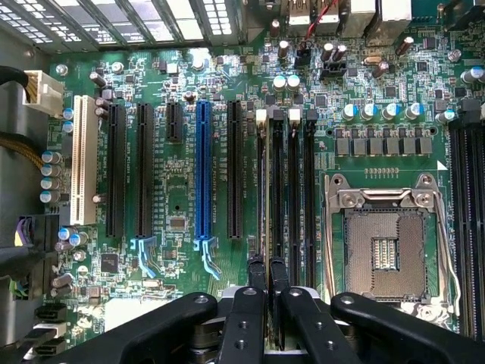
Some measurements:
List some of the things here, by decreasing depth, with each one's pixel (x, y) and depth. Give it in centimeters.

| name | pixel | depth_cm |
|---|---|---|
| white plastic power connector | [86, 123] | 19.5 |
| white plastic power connector | [46, 92] | 19.3 |
| green computer motherboard | [379, 221] | 18.9 |

